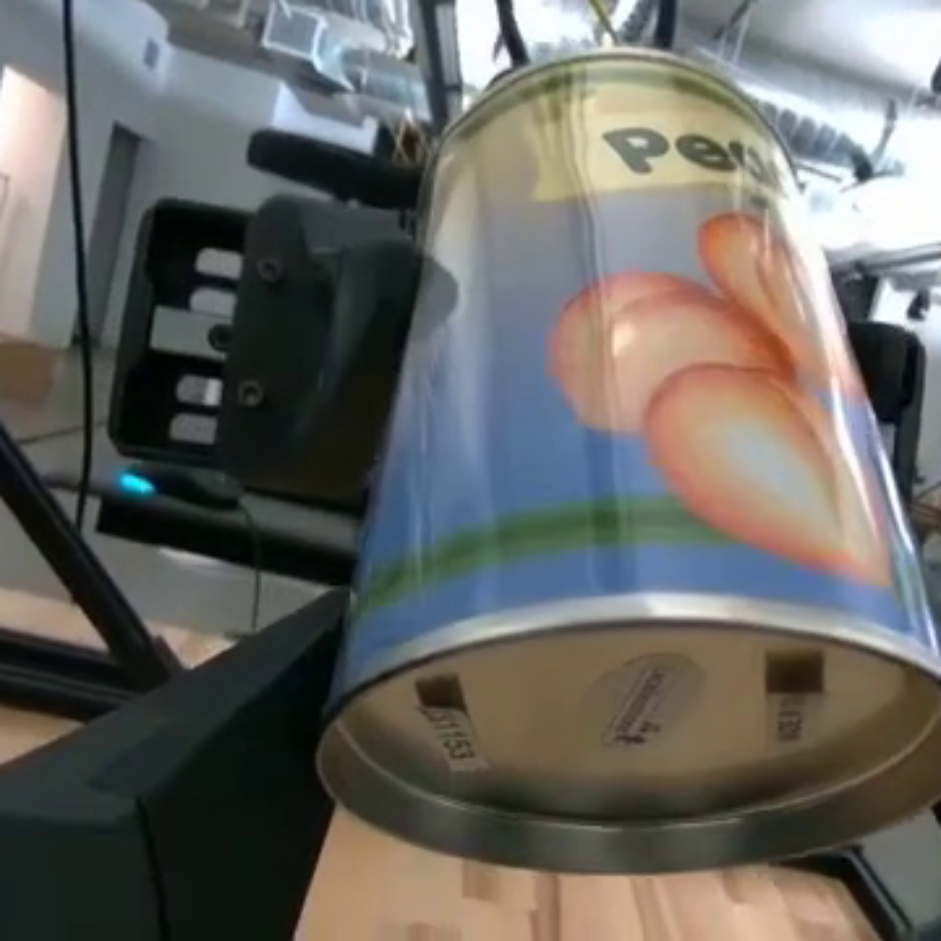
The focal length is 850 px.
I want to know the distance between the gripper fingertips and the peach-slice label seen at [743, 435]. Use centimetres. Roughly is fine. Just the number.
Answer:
4
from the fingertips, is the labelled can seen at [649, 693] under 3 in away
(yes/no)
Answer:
Yes.
